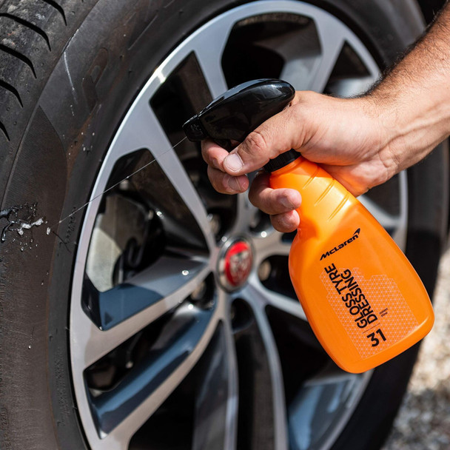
Measured along its longest side, the center cap near <234, 263> is about 58mm.
The physical width of the silver wheel spoke near <137, 321> comes out to 45mm.
The distance from the camera to the spray nozzle near <240, 112> comes out to 784mm.
